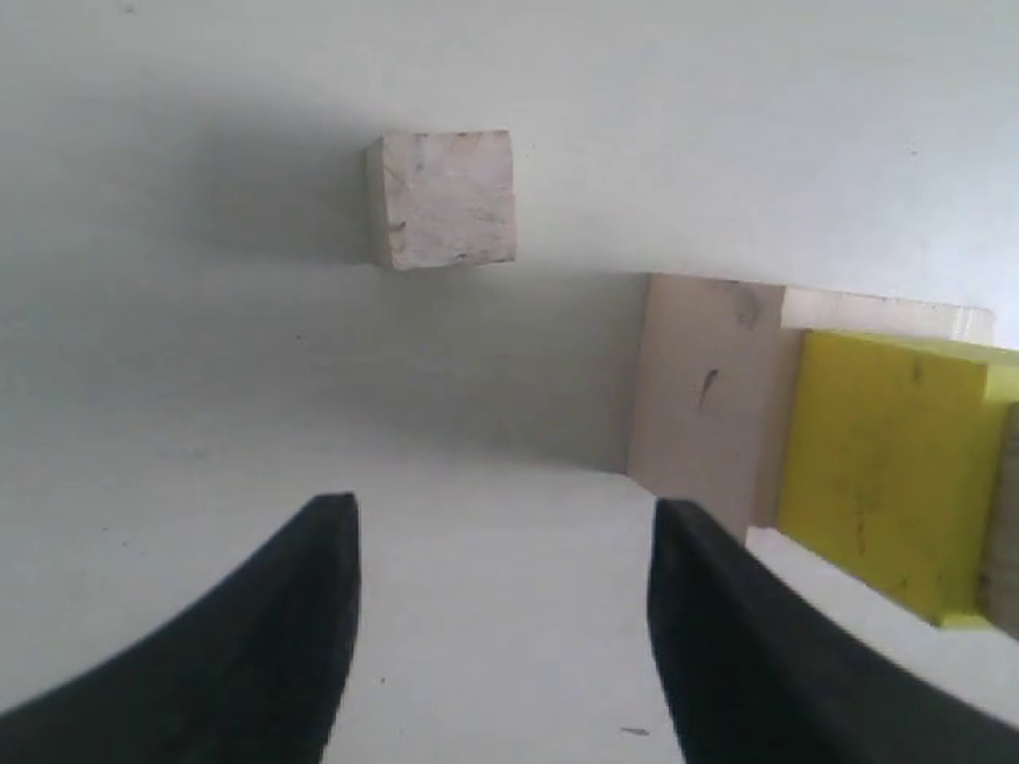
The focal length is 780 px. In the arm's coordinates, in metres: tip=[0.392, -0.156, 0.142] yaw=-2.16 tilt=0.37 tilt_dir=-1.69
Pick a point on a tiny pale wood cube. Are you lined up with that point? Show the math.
Tiny pale wood cube: pixel (440, 187)
Going straight down, the gripper lands at: (359, 352)
Offset right in the image ≈ 0.020 m
Offset up in the image ≈ 0.056 m
Image right, in the arm's axes = (cos(yaw), sin(yaw)) = (cos(-2.16), sin(-2.16)) = (-0.556, -0.831)
Image up, in the arm's axes = (-sin(yaw), cos(yaw)) = (0.831, -0.556)
Move = offset right · image right + offset up · image up = 0.020 · (-0.556, -0.831) + 0.056 · (0.831, -0.556) = (0.035, -0.048) m
Target = tip + move = (0.392, -0.156) + (0.035, -0.048) = (0.427, -0.204) m
Distance to move = √(0.035² + (-0.048)²) = 0.059 m
Lined up (within 0.02 m)? 0.059 ≥ 0.02, so no
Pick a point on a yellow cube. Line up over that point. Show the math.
Yellow cube: pixel (894, 449)
Going straight down, the gripper lands at: (359, 352)
Offset right in the image ≈ 0.112 m
Offset up in the image ≈ -0.008 m
Image right, in the arm's axes = (cos(yaw), sin(yaw)) = (cos(-2.16), sin(-2.16)) = (-0.556, -0.831)
Image up, in the arm's axes = (-sin(yaw), cos(yaw)) = (0.831, -0.556)
Move = offset right · image right + offset up · image up = 0.112 · (-0.556, -0.831) + (-0.008) · (0.831, -0.556) = (-0.069, -0.089) m
Target = tip + move = (0.392, -0.156) + (-0.069, -0.089) = (0.323, -0.245) m
Distance to move = √((-0.069)² + (-0.089)²) = 0.113 m
Already lined up (within 0.02 m)? 0.113 ≥ 0.02, so no
